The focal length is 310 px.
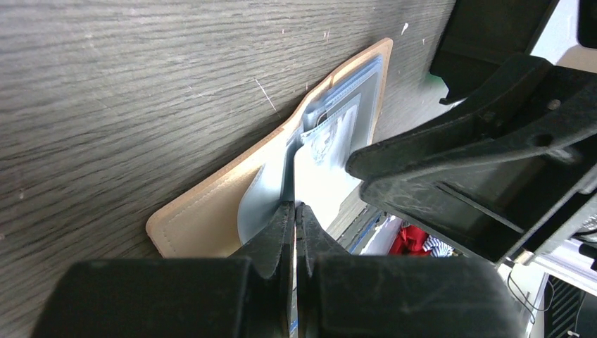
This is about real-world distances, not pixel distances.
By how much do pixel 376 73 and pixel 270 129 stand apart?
0.301 feet

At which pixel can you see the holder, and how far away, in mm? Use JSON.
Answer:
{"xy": [204, 218], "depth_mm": 102}

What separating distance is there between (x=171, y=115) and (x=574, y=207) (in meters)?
0.178

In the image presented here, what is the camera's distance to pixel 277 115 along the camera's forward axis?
12.2 centimetres

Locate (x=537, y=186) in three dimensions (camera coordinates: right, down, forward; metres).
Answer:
(0.113, 0.007, 0.142)

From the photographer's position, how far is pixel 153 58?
7.0 cm

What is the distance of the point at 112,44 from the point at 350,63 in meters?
0.112

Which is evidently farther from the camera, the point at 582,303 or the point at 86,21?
the point at 582,303

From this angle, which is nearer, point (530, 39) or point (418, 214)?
point (418, 214)

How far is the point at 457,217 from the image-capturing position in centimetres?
15.6

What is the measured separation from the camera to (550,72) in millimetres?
161

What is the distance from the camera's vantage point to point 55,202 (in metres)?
0.065

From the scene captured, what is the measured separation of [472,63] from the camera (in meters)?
0.293

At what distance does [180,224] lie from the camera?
0.312ft

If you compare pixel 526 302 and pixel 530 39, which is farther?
pixel 526 302

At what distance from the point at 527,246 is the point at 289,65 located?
0.149 meters

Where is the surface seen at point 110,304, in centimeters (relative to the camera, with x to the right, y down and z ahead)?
(-1.9, 1.4, 3.1)

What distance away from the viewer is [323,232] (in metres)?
0.101
